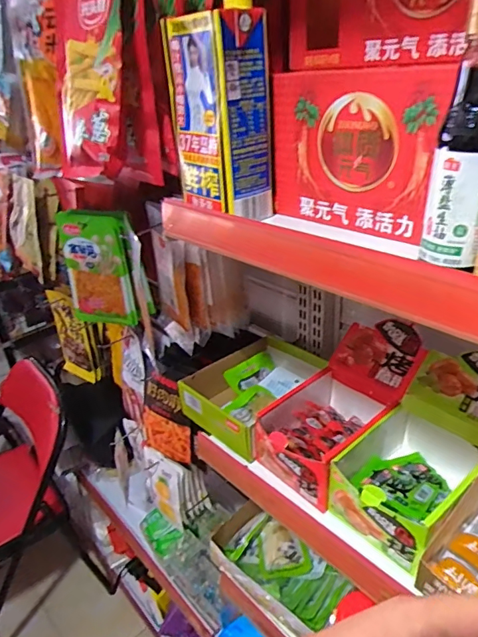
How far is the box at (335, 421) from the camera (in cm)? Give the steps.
Edges: (395, 319), (283, 482)
True size ≈ 27.4 cm
Size in the image = √((395 − 283)² + (482 − 319)²) = 198 px
Focal length ≈ 470 px
Depth = focal length × true size / size in the image = 470 × 27.4 / 198 = 65.0 cm
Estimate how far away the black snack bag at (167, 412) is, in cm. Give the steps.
Edges: (161, 374), (170, 459)
True size ≈ 15.6 cm
Size in the image = √((170 − 161)² + (459 − 374)²) = 85 px
Depth = focal length × true size / size in the image = 470 × 15.6 / 85 = 86.3 cm
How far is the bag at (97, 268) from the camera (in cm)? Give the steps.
Edges: (86, 211), (106, 322)
True size ≈ 19.6 cm
Size in the image = √((106 − 86)² + (322 − 211)²) = 113 px
Depth = focal length × true size / size in the image = 470 × 19.6 / 113 = 81.5 cm
